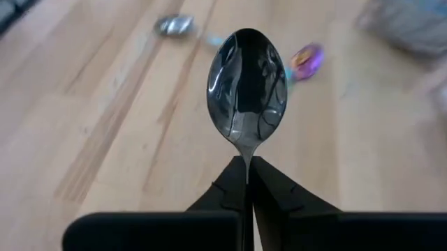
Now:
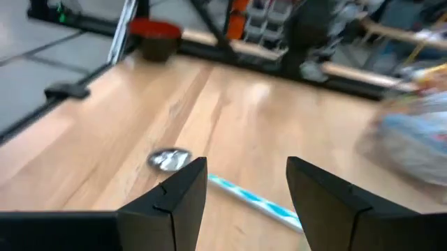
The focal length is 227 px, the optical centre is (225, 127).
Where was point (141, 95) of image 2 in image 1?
out of view
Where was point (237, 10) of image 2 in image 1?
out of view
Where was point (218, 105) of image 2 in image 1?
out of view
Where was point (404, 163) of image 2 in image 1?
[398, 31]
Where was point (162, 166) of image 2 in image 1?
[168, 32]
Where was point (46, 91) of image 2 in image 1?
out of view
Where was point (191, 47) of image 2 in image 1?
out of view
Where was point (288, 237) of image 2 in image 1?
hidden
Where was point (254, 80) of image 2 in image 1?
out of view
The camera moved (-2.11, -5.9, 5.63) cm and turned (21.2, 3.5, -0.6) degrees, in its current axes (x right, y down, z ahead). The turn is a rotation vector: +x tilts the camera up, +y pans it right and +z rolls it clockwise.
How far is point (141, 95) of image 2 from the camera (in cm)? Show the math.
Same point in image 1: out of view, so can't triangulate
Depth by eye ~ 38.5 cm
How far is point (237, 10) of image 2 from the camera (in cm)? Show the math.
Same point in image 1: out of view, so can't triangulate
Depth by eye ~ 238.6 cm
